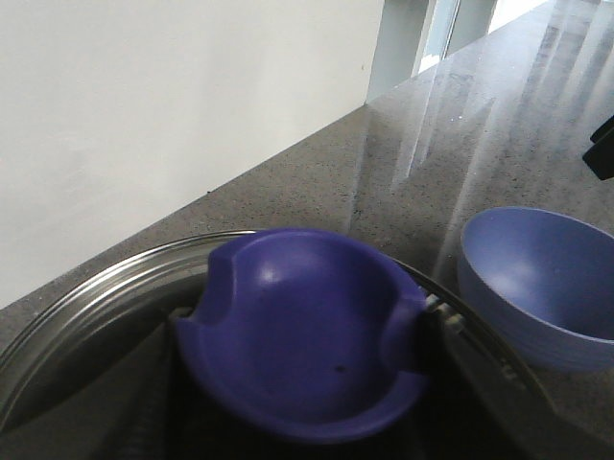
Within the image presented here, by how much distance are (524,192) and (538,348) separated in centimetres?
29.3

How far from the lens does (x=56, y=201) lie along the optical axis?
0.345m

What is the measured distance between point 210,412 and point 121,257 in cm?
32.6

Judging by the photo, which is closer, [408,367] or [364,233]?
[408,367]

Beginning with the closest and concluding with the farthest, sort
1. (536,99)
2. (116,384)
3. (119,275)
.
1. (116,384)
2. (119,275)
3. (536,99)

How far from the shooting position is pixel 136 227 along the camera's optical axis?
424 mm

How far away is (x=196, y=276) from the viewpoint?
0.614 ft

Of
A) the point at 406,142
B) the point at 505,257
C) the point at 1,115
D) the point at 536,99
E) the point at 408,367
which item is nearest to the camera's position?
the point at 408,367

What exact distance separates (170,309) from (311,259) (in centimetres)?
7.4

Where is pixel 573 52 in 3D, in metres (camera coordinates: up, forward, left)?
(0.370, 1.112, -0.619)

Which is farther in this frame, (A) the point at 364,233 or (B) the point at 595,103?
(B) the point at 595,103

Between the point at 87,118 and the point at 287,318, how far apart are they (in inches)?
11.22

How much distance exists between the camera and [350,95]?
2.272 feet

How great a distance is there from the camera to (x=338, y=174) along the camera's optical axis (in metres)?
0.546

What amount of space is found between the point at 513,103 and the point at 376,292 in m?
0.783

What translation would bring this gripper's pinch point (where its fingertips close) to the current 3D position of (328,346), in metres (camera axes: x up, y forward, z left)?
(0.001, -0.005, -0.005)

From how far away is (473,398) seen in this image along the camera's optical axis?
82 mm

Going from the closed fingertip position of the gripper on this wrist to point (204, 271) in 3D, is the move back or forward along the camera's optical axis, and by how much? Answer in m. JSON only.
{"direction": "forward", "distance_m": 0.074}

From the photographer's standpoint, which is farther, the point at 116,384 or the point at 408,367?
the point at 408,367

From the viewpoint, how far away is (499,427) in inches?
2.83

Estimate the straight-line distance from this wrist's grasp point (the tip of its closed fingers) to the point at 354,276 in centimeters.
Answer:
2.2

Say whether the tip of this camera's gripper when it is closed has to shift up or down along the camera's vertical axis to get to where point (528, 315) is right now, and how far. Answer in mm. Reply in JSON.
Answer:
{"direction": "down", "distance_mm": 33}

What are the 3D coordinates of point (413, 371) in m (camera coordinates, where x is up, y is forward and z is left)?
(-0.035, 0.103, -0.023)

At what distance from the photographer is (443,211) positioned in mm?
508

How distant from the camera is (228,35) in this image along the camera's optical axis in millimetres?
427

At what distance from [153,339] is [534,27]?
1.462 metres

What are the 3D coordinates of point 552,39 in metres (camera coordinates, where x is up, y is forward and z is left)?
(0.430, 1.199, -0.614)
